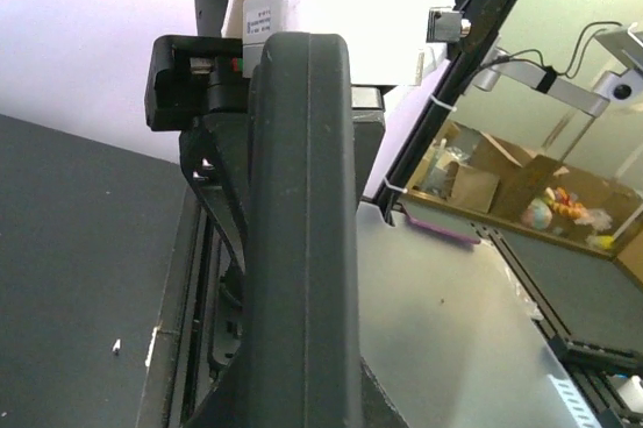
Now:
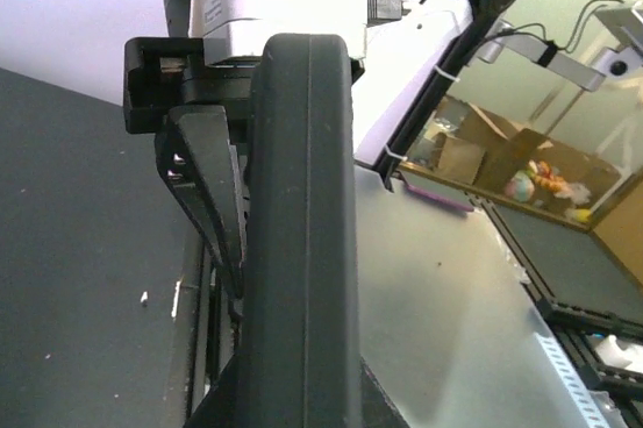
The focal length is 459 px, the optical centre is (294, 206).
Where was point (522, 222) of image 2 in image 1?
[540, 251]
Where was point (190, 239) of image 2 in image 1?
[172, 281]
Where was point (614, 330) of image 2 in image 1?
[638, 370]
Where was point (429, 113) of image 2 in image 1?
[428, 143]
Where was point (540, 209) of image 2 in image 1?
[559, 237]
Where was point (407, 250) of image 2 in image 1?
[407, 287]
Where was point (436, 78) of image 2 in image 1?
[432, 108]
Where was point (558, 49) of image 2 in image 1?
[558, 74]
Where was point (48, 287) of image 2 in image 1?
[13, 337]
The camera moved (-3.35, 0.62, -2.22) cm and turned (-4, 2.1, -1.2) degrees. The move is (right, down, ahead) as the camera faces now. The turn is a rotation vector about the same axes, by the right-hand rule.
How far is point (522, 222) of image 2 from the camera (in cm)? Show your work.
Same point in image 1: (540, 251)
Lens distortion: small
With the camera's turn undone = (540, 251) rotated by (4, -2.1, 1.2) degrees = (517, 223)
Parallax in x = 517 - 522 = -5 px, too small to triangulate
Depth by eye: about 315.3 cm
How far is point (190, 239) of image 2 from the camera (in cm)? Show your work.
Same point in image 1: (172, 281)
Lens distortion: small
With the camera's turn undone = (172, 281) rotated by (4, -2.1, 1.2) degrees = (154, 246)
Parallax in x = 154 - 190 = -36 px
Pixels from centre = 154 - 294 = -140 px
Depth = (focal length * move right - pixels from centre * move ahead) / parallax = (459 * (-3.35) - (-140) * (-2.22)) / (-36) = (-1537.65 - 310.8) / (-36) = -1848.45 / (-36) = 51.3 cm
